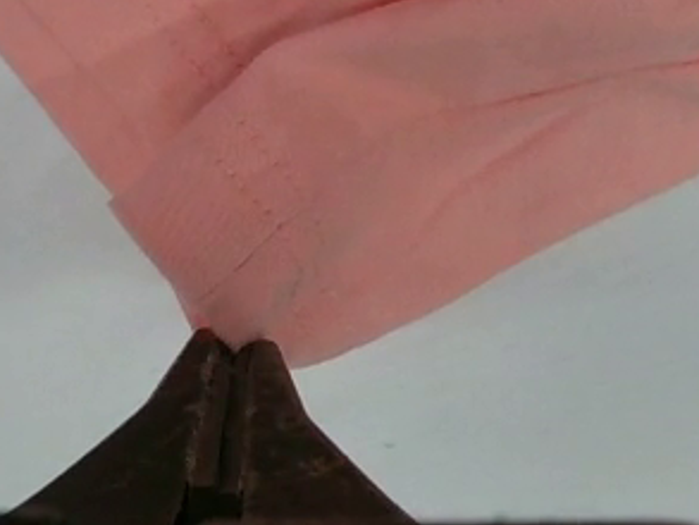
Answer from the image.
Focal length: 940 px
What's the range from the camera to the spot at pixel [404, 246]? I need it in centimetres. 18.2
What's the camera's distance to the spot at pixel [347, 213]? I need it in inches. 6.9
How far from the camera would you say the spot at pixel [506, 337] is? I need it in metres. 0.205
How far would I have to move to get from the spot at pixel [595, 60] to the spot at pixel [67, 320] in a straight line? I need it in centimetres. 12.2
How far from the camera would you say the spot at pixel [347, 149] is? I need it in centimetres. 17.1
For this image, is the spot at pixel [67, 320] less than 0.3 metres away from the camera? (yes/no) Yes
